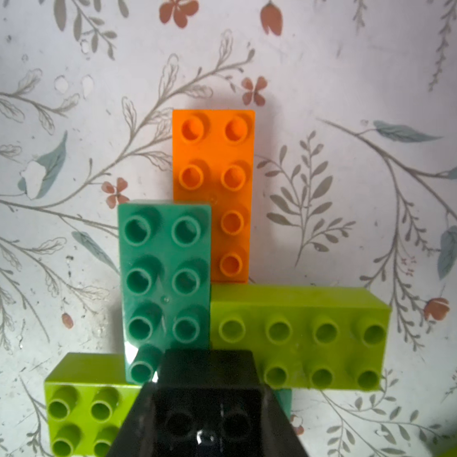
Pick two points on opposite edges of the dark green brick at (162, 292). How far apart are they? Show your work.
Real size ≈ 3.0 cm
Endpoints: (121, 292), (210, 292)
Size in the image = 210 - 121 = 89 px
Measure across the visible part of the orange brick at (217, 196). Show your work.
Real size ≈ 3.0 cm
Endpoints: (173, 195), (251, 197)
Size in the image = sqrt((251 - 173)^2 + (197 - 195)^2) = 78 px
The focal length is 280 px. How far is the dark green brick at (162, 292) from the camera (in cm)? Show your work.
Depth = focal length * real size / size in the image = 280 * 3.0 / 89 = 9.4 cm
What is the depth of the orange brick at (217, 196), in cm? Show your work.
Depth = focal length * real size / size in the image = 280 * 3.0 / 78 = 10.8 cm
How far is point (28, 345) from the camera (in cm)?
15.2
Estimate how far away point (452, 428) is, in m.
0.15
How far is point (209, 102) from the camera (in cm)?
12.3
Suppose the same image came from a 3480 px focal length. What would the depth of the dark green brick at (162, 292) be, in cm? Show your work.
Depth = focal length * real size / size in the image = 3480 * 3.0 / 89 = 117.3 cm
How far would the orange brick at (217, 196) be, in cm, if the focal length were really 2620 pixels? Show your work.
Depth = focal length * real size / size in the image = 2620 * 3.0 / 78 = 100.8 cm
